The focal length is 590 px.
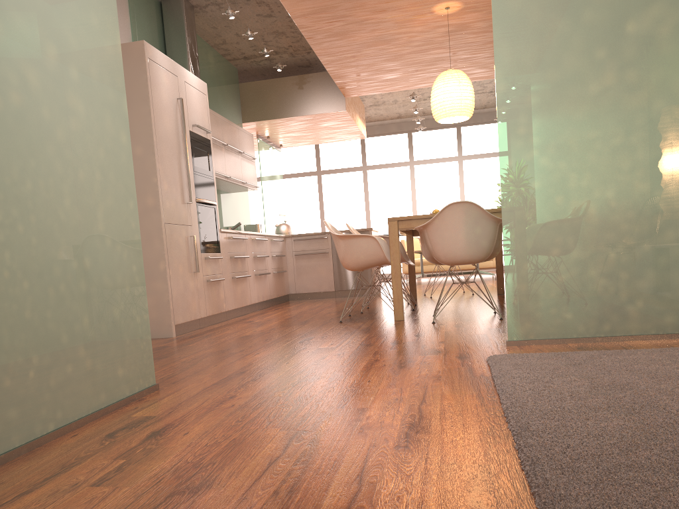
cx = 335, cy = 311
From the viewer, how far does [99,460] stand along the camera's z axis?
1.67 meters

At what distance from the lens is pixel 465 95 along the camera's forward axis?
17.7 feet

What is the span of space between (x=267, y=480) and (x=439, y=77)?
16.2ft

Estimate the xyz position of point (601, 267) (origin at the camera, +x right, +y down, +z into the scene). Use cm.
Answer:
(134, -22, 295)

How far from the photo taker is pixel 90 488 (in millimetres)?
1456

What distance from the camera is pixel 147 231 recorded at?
4.58m

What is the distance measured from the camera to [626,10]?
2.82 m

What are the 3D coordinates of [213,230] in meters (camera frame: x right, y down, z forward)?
(-1.15, -0.77, 5.56)

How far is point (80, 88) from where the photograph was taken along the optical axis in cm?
218

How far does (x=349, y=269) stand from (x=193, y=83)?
2.25m

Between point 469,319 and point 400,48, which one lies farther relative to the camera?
point 400,48

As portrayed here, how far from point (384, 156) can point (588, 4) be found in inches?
393

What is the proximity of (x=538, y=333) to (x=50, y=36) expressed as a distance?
8.28 feet

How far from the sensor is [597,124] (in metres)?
2.89

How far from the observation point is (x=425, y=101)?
1123 centimetres

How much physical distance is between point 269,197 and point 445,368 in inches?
306

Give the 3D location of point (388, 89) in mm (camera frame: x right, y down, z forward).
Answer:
(731, -3057, 8049)

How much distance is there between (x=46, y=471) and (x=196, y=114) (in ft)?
14.3

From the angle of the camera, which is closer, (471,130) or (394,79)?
(394,79)

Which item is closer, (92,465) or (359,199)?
(92,465)

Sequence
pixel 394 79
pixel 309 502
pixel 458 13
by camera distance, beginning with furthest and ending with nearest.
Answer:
pixel 394 79 > pixel 458 13 > pixel 309 502

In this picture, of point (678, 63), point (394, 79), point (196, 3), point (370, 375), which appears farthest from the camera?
point (394, 79)

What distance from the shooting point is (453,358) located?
111 inches
